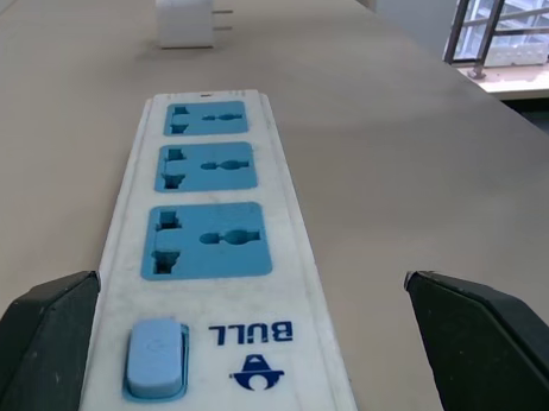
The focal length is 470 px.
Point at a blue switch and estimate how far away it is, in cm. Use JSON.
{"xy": [155, 356], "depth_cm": 9.6}
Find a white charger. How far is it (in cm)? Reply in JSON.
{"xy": [184, 21], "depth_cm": 36.9}
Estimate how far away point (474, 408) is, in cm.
7.8
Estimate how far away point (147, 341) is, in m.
0.099
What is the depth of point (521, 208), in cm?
18.9
